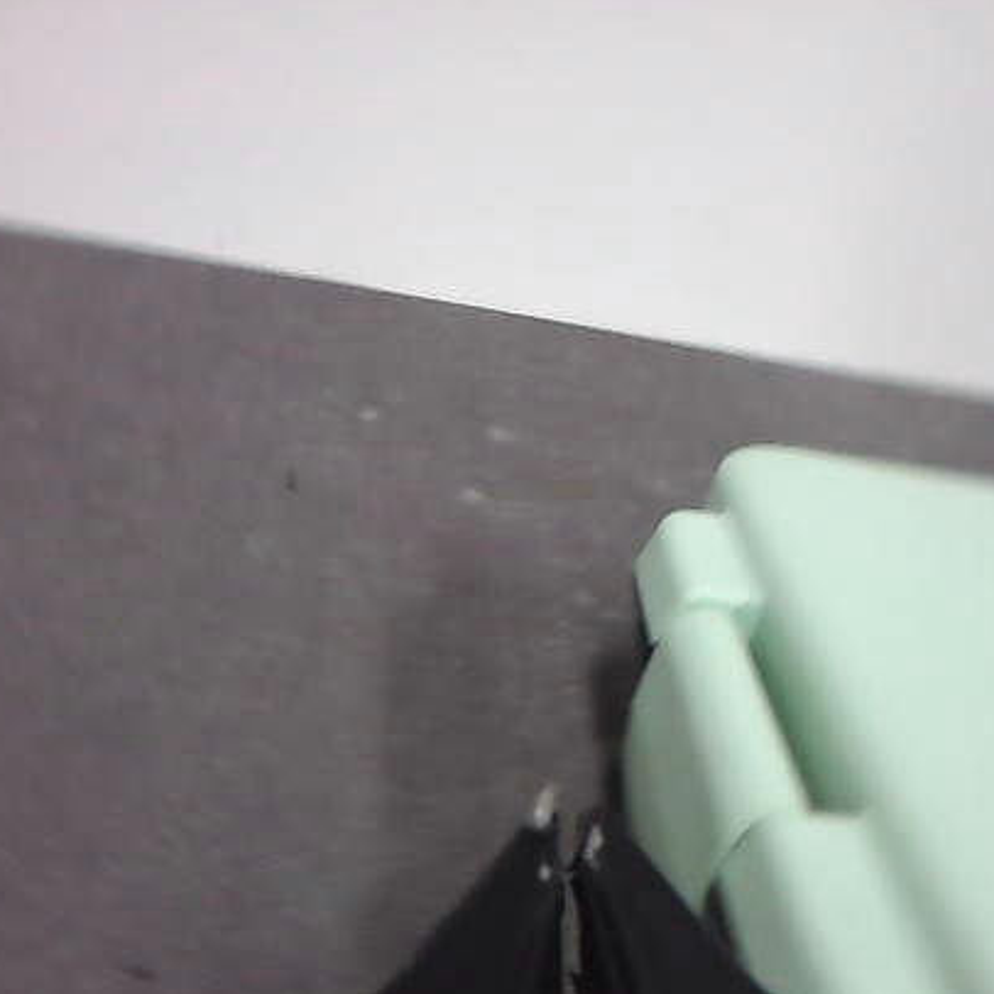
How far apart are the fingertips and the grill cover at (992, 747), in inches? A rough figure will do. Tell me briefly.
It measures 6 in.
